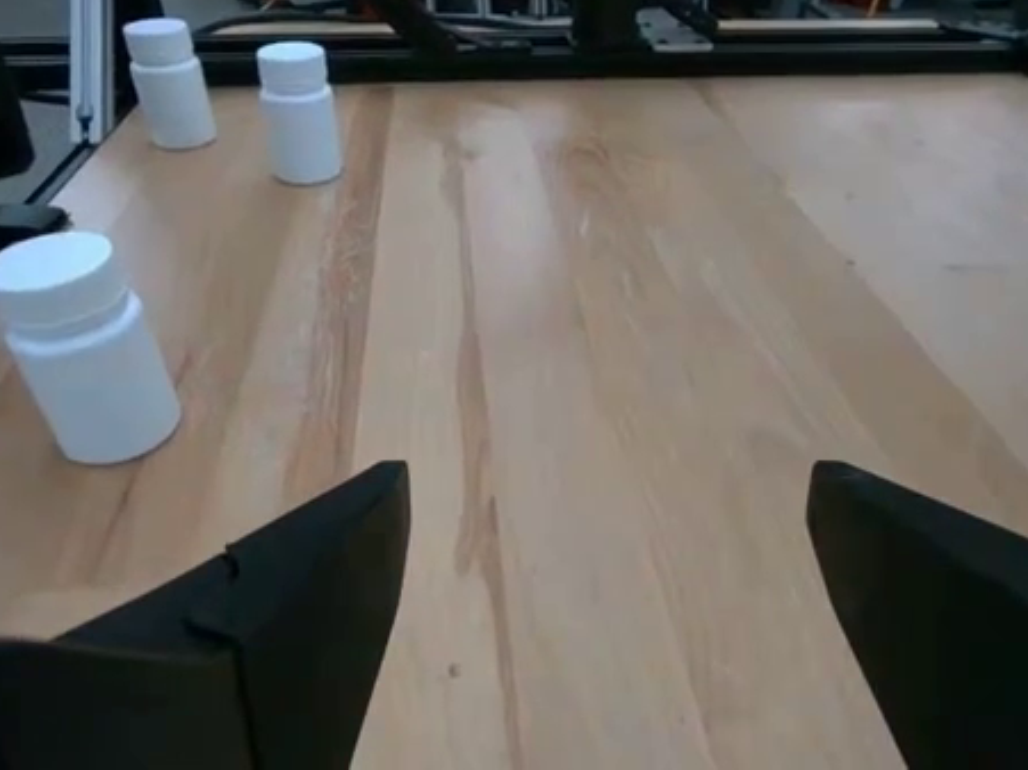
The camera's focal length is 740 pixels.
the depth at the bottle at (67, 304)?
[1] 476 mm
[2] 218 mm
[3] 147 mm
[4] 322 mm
2
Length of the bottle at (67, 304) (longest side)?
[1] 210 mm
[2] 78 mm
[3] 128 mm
2
